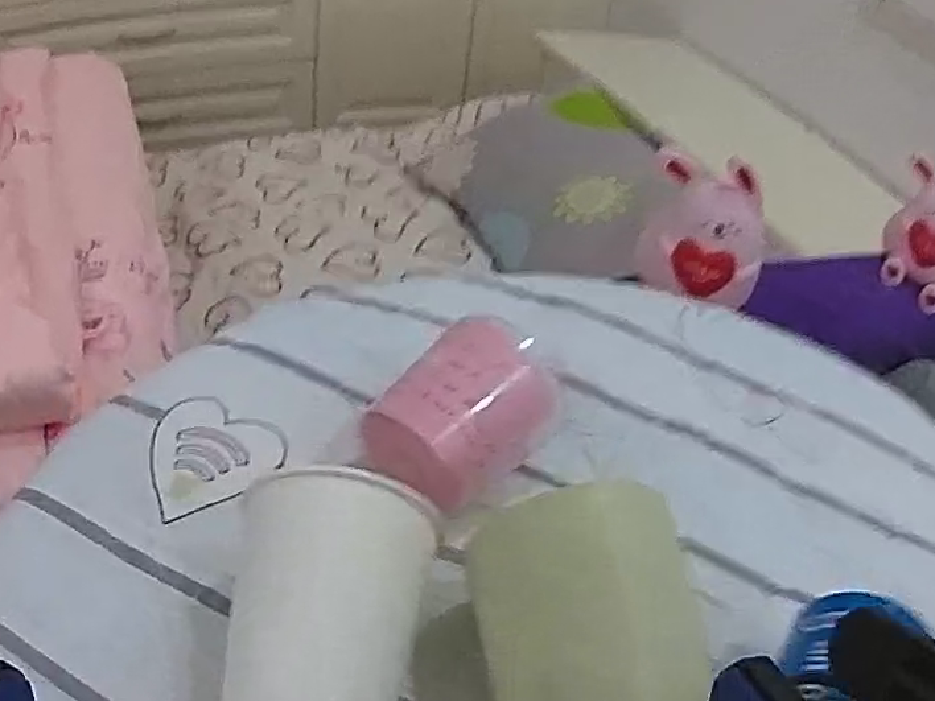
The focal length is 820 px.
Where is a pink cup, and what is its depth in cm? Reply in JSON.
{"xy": [462, 420], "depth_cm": 31.7}
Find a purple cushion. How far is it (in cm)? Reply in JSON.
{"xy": [873, 314], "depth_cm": 72.8}
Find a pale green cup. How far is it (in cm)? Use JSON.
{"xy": [589, 658], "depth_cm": 23.3}
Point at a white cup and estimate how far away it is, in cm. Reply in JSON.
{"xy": [321, 625], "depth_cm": 24.2}
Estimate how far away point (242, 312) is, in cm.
111.4
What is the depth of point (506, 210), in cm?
120.4
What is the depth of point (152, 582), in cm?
30.9
